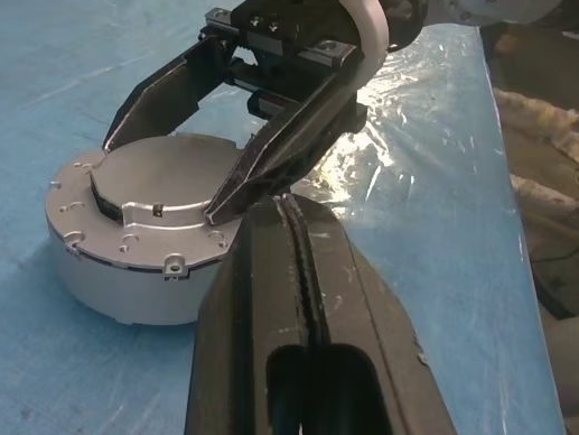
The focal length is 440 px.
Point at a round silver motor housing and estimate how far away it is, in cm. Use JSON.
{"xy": [143, 266], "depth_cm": 13.1}
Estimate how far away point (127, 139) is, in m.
0.177
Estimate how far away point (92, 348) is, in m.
0.146
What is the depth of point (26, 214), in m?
0.197
